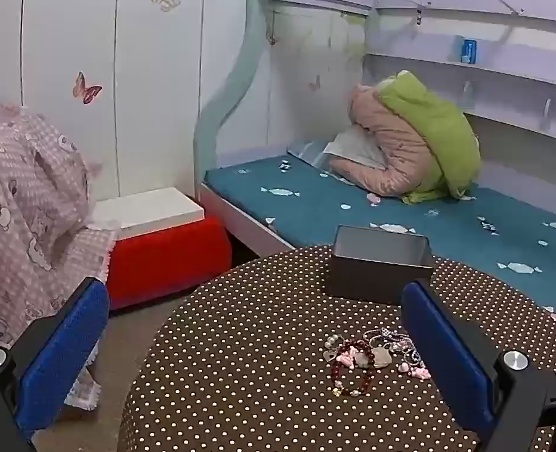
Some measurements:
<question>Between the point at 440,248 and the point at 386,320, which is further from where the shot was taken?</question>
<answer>the point at 440,248</answer>
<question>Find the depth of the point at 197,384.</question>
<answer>36 centimeters</answer>
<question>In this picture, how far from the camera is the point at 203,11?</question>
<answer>139 centimeters</answer>
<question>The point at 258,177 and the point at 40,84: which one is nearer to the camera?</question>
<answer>the point at 40,84</answer>
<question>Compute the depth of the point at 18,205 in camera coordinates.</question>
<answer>68 centimeters</answer>
